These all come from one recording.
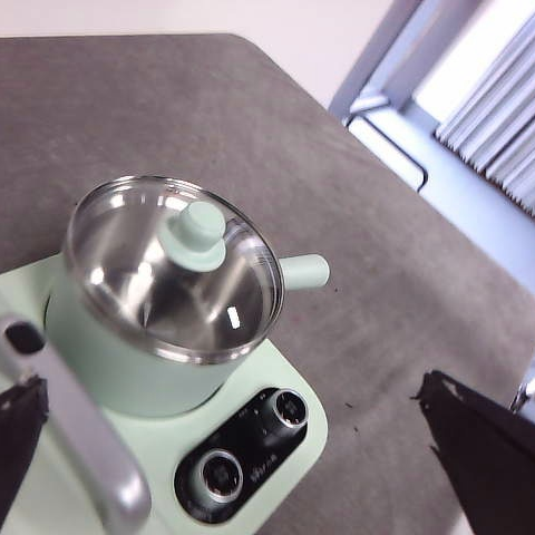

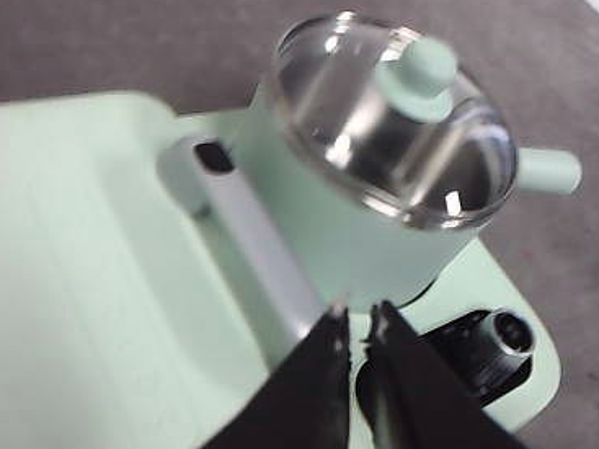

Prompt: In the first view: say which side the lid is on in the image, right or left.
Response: Left

